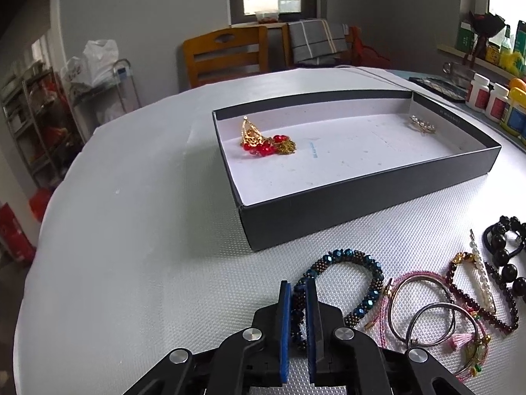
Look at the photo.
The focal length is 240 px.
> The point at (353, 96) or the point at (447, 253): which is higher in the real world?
The point at (353, 96).
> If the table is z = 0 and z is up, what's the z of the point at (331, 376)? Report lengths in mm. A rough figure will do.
53 mm.
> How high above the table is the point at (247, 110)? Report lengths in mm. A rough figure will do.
32 mm.
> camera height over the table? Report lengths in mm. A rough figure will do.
126 mm.
